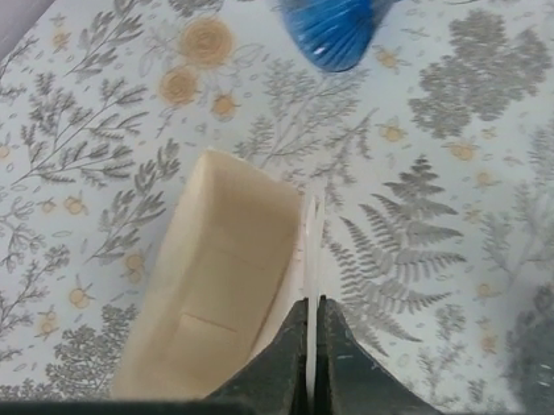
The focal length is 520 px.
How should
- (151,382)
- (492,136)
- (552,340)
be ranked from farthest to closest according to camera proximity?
(492,136) > (552,340) > (151,382)

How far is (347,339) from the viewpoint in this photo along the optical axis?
0.109 meters

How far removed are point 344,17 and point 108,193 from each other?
220 millimetres

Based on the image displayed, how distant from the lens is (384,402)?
76 millimetres

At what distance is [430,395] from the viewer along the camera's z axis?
0.371m

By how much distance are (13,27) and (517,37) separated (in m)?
0.399

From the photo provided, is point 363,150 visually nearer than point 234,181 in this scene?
No

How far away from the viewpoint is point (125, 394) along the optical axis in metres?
0.253

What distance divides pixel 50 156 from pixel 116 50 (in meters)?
0.096

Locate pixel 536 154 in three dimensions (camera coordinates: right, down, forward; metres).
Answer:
(0.209, -0.043, 0.404)

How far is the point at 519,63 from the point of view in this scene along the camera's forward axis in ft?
1.370

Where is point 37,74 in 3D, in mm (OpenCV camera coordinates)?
(-182, -101, 418)

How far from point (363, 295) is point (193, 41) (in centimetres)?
23.9

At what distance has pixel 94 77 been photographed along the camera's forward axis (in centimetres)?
41.7

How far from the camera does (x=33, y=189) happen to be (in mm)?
402

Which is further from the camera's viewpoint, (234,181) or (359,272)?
(359,272)

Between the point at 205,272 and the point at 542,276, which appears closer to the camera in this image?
the point at 205,272

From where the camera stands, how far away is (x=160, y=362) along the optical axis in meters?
0.257

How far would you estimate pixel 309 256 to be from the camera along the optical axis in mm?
388

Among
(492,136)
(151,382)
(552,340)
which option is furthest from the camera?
(492,136)

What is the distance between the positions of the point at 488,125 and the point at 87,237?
0.323 metres

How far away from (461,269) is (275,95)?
7.82 inches

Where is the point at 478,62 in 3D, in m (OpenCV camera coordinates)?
(0.165, -0.119, 0.418)
